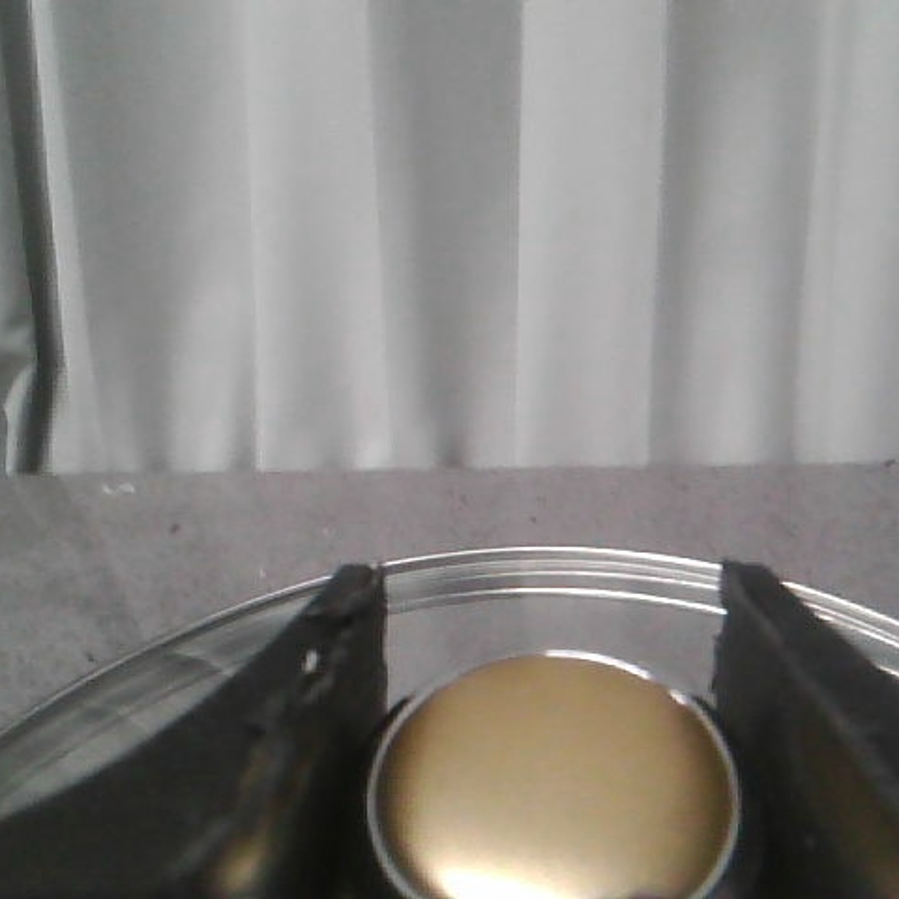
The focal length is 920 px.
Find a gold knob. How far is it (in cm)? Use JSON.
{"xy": [551, 778], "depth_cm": 8.8}
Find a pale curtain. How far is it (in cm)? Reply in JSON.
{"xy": [570, 227], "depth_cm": 56.5}
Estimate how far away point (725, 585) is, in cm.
12.9
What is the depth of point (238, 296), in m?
0.63
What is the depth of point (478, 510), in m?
0.56
